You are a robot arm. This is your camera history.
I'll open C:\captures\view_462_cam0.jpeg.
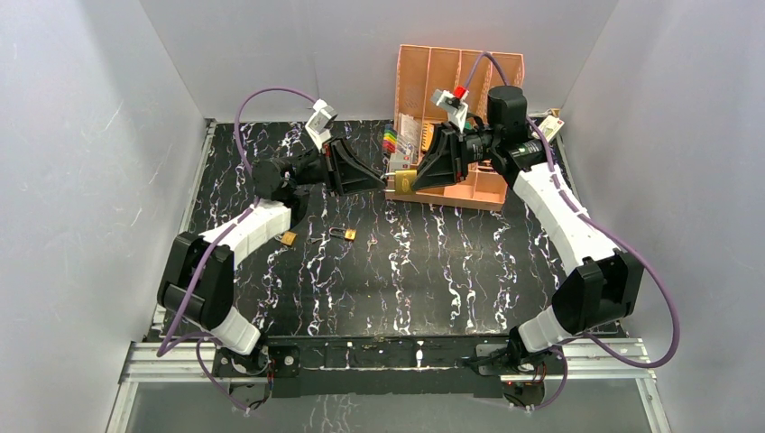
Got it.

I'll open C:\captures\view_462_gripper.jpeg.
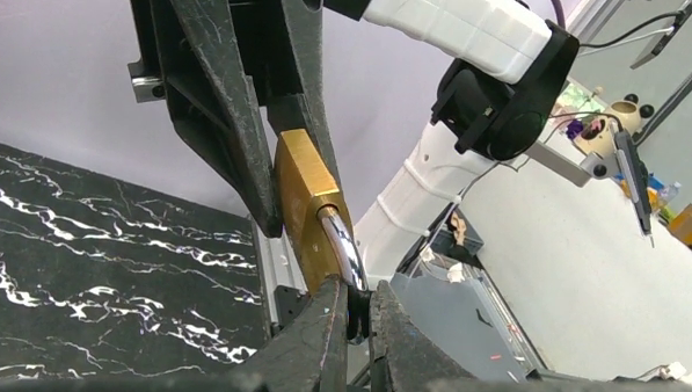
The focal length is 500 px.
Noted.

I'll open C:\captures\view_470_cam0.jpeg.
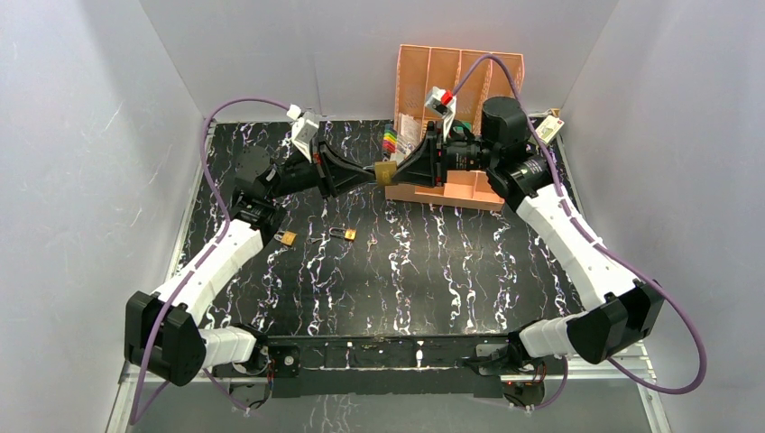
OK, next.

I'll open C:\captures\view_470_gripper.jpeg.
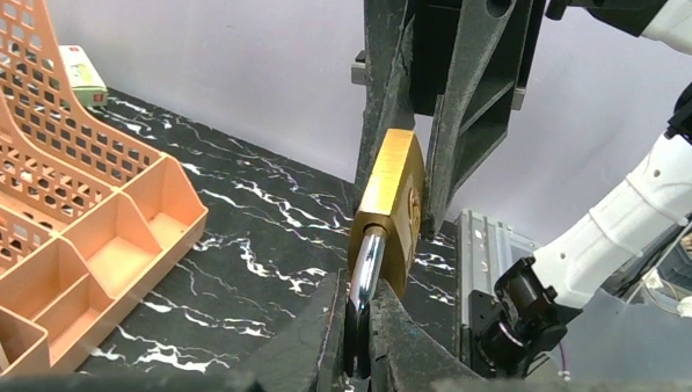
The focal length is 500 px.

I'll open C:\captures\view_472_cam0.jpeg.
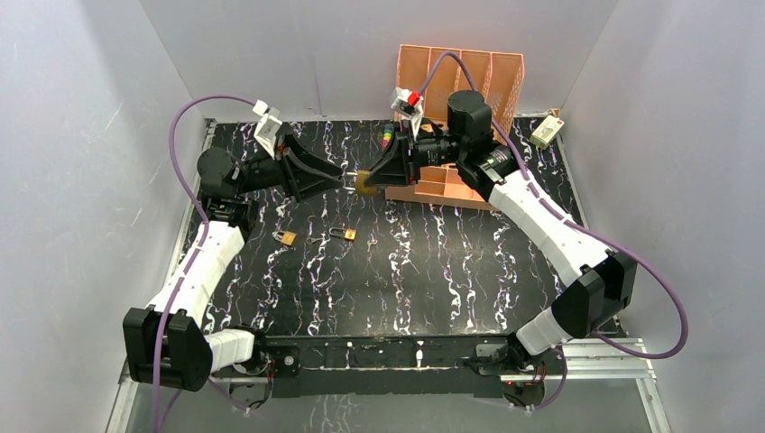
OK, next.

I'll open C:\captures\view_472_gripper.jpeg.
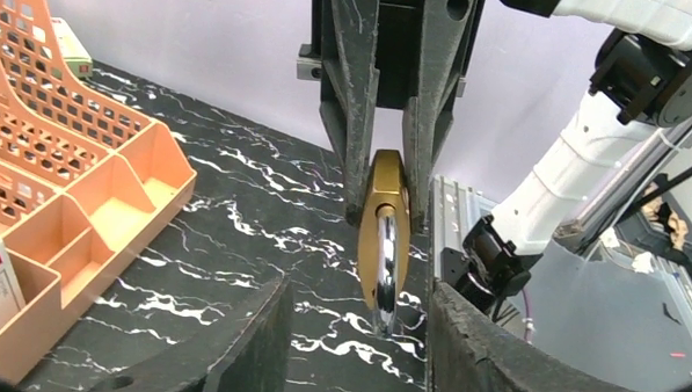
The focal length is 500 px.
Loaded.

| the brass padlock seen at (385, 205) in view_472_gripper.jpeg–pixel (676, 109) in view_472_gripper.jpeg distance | 0.41 m |
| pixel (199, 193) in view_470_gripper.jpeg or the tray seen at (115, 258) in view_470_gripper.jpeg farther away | pixel (199, 193) in view_470_gripper.jpeg |
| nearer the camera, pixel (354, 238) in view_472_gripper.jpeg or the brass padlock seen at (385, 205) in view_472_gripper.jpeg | the brass padlock seen at (385, 205) in view_472_gripper.jpeg |
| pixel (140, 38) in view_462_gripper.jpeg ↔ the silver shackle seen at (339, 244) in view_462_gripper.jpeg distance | 0.13 m |
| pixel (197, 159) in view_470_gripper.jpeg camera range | 0.73 m |
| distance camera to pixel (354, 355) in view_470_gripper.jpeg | 0.12 m |
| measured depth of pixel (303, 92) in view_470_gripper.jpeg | 0.77 m |
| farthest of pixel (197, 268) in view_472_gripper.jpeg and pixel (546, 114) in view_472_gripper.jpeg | pixel (546, 114) in view_472_gripper.jpeg |
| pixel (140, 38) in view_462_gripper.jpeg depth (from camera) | 0.21 m |
